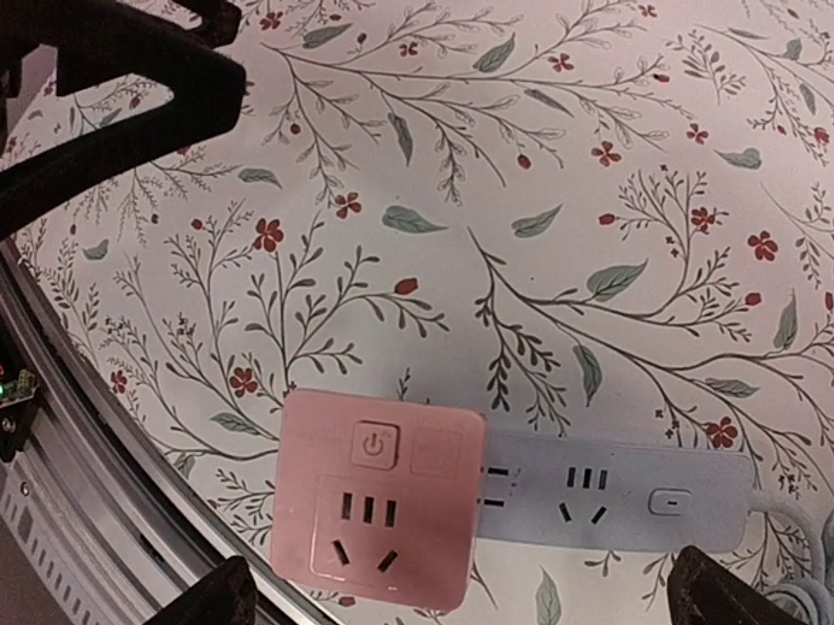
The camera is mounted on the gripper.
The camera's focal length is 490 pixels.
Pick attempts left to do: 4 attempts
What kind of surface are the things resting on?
They are resting on a pale surface printed with thin branches, green-grey leaves and small red flowers.
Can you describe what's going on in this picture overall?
A pink socket block and a pale grey-blue power strip with a cord lie side by side on a floral-patterned surface. Dark gripper parts show at the edges of the view, and a metal rail runs along the left side.
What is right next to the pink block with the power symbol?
A pale grey-blue socket strip is right next to the pink block.
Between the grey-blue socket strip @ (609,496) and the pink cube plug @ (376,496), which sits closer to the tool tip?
pink cube plug
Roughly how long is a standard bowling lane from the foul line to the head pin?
About 18 metres (60 feet).
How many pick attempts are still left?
There are 4 attempts left.
